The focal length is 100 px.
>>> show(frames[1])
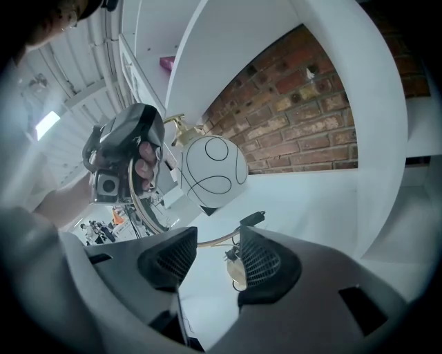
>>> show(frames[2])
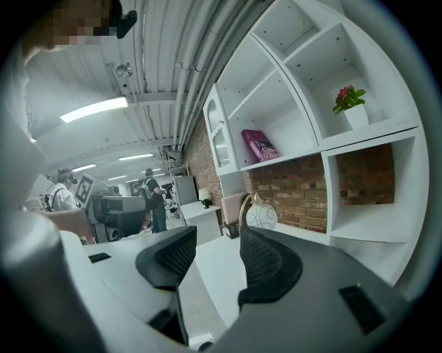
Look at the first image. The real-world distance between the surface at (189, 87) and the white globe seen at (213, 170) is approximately 0.28 metres.
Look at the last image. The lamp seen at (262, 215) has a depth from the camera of 0.37 metres.
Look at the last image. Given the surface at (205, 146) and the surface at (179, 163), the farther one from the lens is the surface at (179, 163).
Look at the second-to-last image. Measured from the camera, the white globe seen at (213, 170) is 0.14 metres away.
